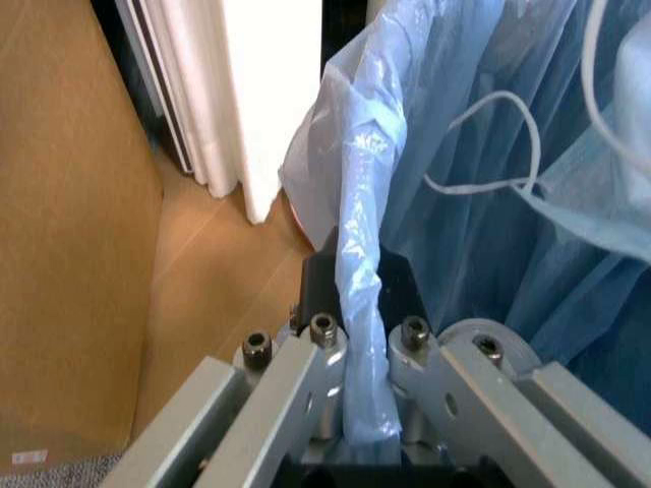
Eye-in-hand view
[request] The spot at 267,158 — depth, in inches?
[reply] Around 19.5in
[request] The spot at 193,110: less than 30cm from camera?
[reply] No
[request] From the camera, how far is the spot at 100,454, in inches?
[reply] Around 15.7in
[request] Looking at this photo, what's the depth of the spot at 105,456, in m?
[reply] Around 0.408m
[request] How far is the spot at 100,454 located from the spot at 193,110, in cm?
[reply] Around 35.7cm
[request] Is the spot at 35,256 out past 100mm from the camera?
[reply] Yes
